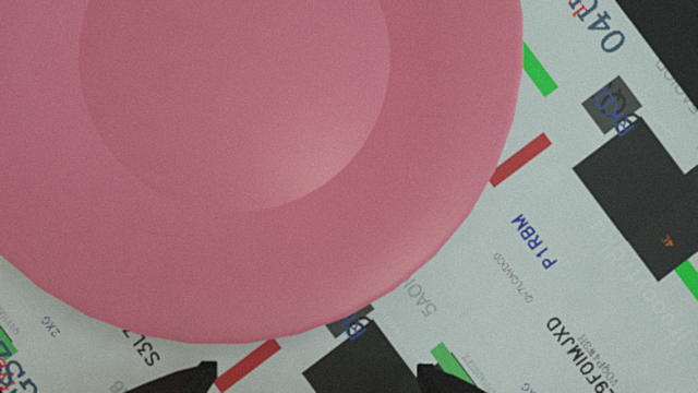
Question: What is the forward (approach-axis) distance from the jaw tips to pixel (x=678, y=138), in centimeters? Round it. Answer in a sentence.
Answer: The remaining forward travel before the fingers are even with pixel (x=678, y=138) is 2cm.

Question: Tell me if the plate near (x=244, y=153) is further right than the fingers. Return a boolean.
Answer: False

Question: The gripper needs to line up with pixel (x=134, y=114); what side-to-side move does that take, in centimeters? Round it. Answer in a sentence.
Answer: Lining my fingers up with pixel (x=134, y=114) takes a sideways move of 8cm to the left.

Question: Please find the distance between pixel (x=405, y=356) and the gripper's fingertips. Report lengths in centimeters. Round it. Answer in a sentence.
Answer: The separation between the fingertips and pixel (x=405, y=356) measures 4cm.

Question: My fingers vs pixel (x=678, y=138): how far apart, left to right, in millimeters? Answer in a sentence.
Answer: The horizontal offset in the image from the tool tip to pixel (x=678, y=138) is 170mm to the right.

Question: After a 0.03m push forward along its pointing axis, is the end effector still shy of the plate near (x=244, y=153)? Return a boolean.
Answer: False

